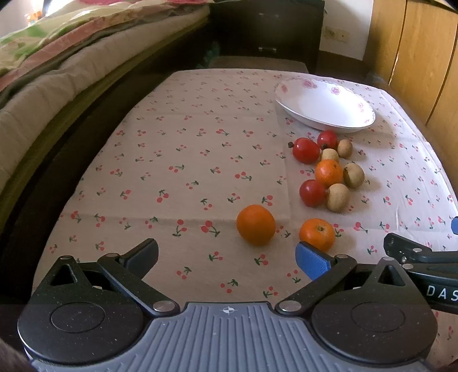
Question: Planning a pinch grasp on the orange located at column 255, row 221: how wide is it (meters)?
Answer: Looks like 0.035 meters.

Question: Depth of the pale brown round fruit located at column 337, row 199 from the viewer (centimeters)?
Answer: It's about 19.9 centimeters away.

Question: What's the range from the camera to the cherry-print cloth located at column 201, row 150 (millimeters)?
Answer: Estimated at 272 millimeters.

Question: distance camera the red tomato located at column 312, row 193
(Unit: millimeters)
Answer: 204 millimeters, roughly.

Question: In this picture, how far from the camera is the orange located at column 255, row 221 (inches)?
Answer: Roughly 7.0 inches.

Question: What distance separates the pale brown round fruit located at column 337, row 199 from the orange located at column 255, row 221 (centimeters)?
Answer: About 9.3 centimeters apart.

